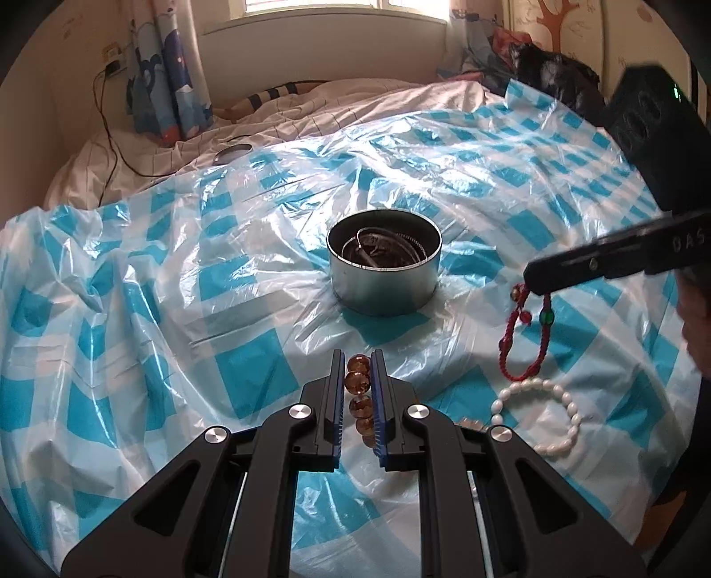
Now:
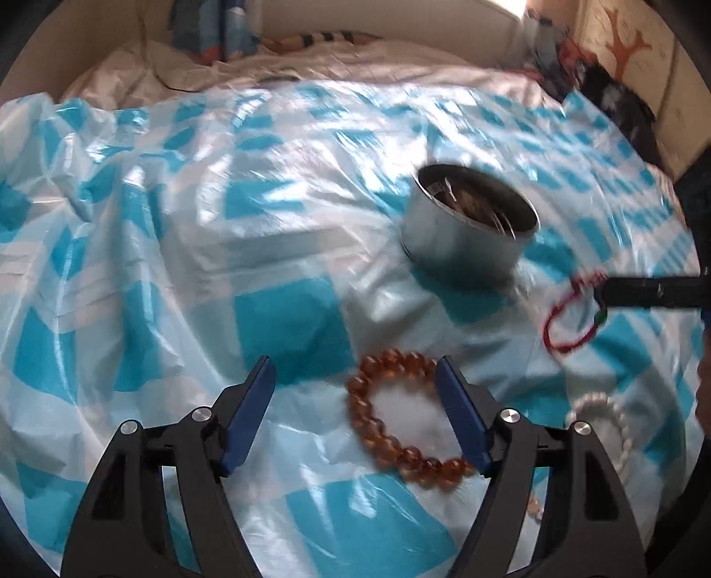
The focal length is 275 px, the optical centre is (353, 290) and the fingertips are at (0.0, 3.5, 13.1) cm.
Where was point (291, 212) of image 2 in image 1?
[245, 285]
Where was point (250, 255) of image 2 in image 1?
[221, 324]
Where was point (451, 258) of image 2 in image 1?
[368, 295]
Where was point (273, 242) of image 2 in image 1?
[235, 312]
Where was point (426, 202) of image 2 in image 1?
[335, 259]
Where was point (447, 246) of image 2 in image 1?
[363, 288]
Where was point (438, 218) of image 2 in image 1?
[345, 270]
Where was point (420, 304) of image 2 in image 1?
[342, 338]
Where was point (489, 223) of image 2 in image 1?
[403, 255]
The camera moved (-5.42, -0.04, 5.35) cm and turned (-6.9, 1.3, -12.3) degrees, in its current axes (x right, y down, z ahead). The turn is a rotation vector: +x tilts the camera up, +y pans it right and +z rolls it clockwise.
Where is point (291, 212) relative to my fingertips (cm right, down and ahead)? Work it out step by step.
Match in image 1: (245, 285)
Lens distortion: too large to triangulate
Depth ≈ 17.6 cm
Right of the camera ≈ -4.2 cm
Down from the camera ≈ -5.2 cm
Offset = (right, down, depth) - fingertips = (-4.2, -5.2, 17.6) - (0.0, 3.5, 13.1) = (-4.2, -8.7, 4.5) cm
If I closed now, would that point be between the fingertips? no
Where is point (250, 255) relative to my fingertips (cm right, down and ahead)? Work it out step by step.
Match in image 1: (221, 324)
Lens distortion: too large to triangulate
Depth ≈ 15.1 cm
Right of the camera ≈ -6.0 cm
Down from the camera ≈ -2.0 cm
Offset = (right, down, depth) - fingertips = (-6.0, -2.0, 15.1) - (0.0, 3.5, 13.1) = (-6.0, -5.5, 2.0) cm
If I closed now, would that point be between the fingertips? no
